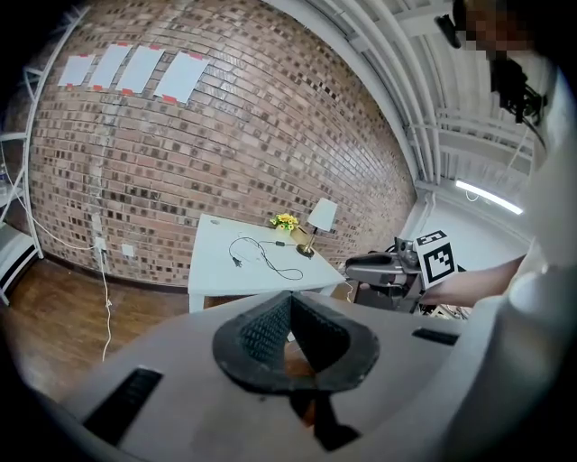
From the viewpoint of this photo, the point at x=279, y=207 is 1042 millimeters away.
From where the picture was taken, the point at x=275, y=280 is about 526 millimeters away.
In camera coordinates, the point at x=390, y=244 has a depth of 3033 millimeters.
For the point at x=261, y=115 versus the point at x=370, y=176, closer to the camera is the point at x=261, y=115.
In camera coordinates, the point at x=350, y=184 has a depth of 1319 millimeters.
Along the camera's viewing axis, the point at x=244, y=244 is 647 millimeters out.
